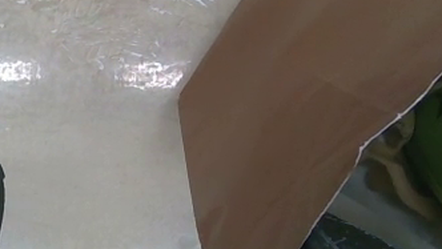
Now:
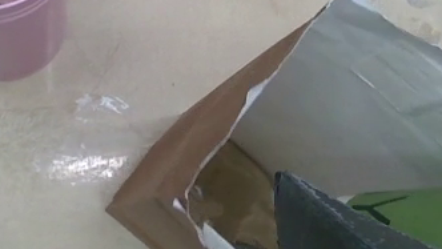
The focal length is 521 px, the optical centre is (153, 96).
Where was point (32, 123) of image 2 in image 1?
[98, 10]
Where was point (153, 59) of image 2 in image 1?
out of view
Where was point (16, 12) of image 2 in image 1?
out of view
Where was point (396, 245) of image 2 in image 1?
on the gripper
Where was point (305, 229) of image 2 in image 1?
on the gripper
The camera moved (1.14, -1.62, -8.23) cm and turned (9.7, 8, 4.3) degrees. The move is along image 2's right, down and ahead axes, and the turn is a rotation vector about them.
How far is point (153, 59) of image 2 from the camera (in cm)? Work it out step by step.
Same point in image 1: out of view, so can't triangulate
Depth by eye ~ 47.4 cm
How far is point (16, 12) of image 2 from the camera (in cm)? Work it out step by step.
Same point in image 1: out of view, so can't triangulate
Depth by eye ~ 31.0 cm
